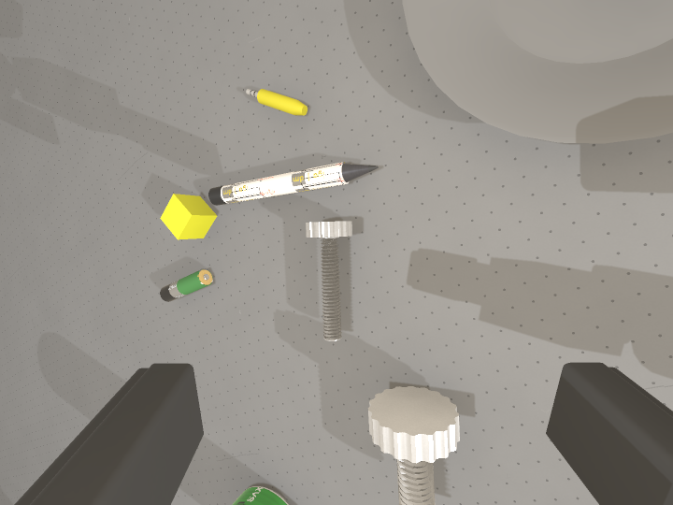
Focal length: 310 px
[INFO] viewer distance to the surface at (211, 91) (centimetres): 24
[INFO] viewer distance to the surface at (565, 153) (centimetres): 15
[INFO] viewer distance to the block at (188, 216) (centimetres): 23
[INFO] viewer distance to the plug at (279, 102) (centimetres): 21
